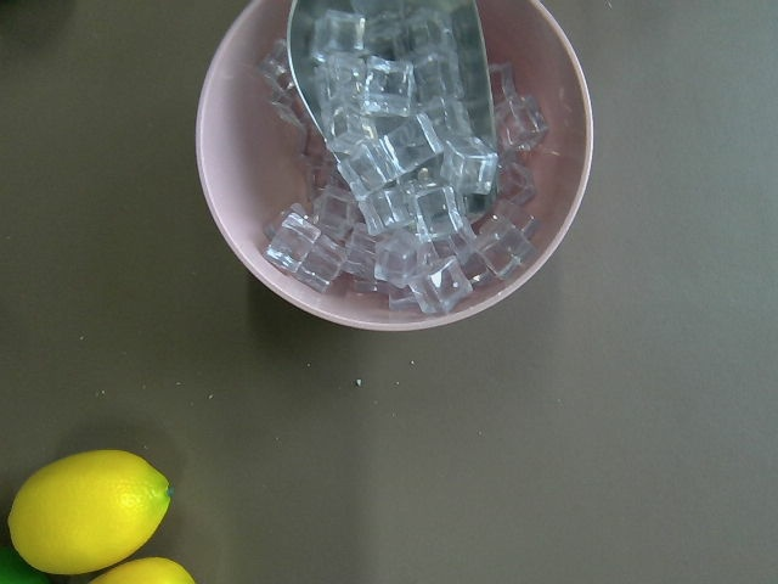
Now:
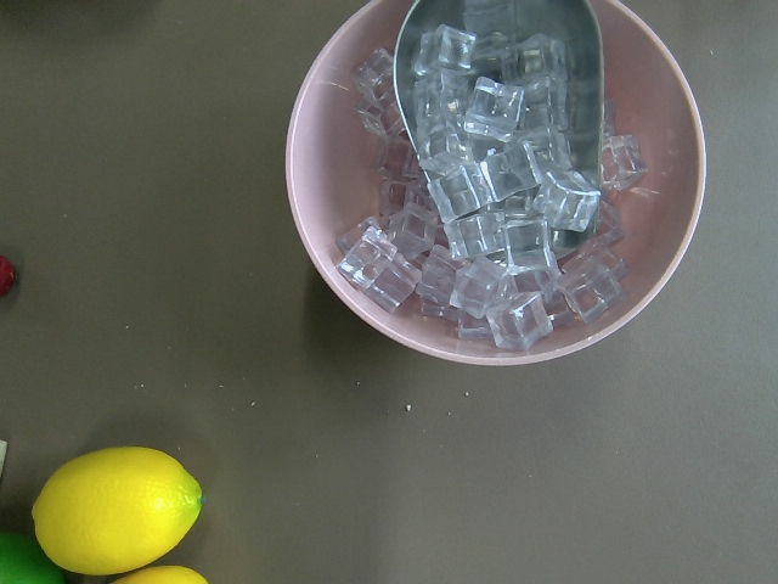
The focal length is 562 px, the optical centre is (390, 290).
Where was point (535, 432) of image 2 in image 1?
[480, 389]
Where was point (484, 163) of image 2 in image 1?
[386, 139]
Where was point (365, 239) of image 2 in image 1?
[285, 225]
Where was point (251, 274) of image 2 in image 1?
[193, 273]
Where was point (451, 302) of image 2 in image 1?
[376, 276]
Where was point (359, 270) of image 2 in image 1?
[287, 256]
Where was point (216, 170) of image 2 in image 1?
[148, 177]
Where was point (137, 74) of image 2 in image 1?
[61, 93]
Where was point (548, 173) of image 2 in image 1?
[448, 141]
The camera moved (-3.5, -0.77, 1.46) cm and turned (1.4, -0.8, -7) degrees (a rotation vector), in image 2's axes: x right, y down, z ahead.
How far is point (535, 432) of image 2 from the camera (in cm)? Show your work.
Match in image 1: (480, 389)
Lens distortion: small
With the camera's turn undone = (480, 389) rotated by (-1.4, 0.8, 7) degrees = (475, 414)
Disparity in x = 475 - 535 = -60 px
Pixels from centre = 475 - 390 = 85 px
Depth = (focal length * move right - pixels from centre * move ahead) / disparity = (562 * (-3.5) - 85 * 1.46) / (-60) = (-1967 - 124.1) / (-60) = -2091.1 / (-60) = 34.9 cm
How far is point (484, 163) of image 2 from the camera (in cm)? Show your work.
Match in image 1: (386, 139)
Lens distortion: small
With the camera's turn undone = (386, 139) rotated by (-1.4, 0.8, 7) degrees = (411, 155)
Disparity in x = 411 - 484 = -73 px
Pixels from centre = 411 - 390 = 21 px
Depth = (focal length * move right - pixels from centre * move ahead) / disparity = (562 * (-3.5) - 21 * 1.46) / (-73) = (-1967 - 30.66) / (-73) = -1997.66 / (-73) = 27.4 cm
